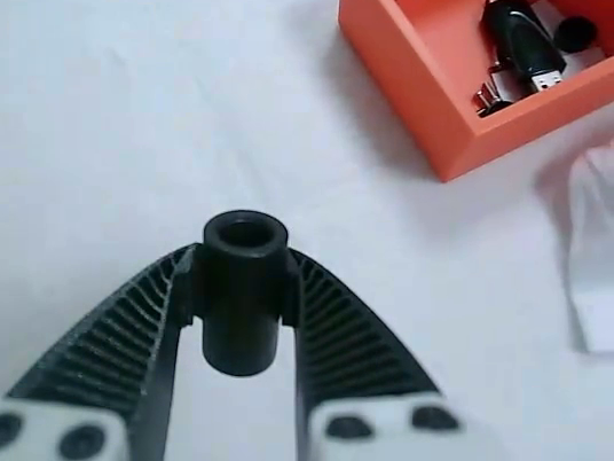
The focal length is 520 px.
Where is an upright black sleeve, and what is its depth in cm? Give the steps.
Pixel: (242, 311)
Endpoints: (246, 210), (246, 375)
Size in pixels = 375 - 210 = 165 px
True size ≈ 4.3 cm
Depth = focal length * true size / size in pixels = 520 * 4.3 / 165 = 13.6 cm
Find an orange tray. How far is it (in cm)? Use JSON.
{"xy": [398, 48], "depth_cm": 21.8}
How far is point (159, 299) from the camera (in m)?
0.109
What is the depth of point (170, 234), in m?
0.239
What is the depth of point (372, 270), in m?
0.224
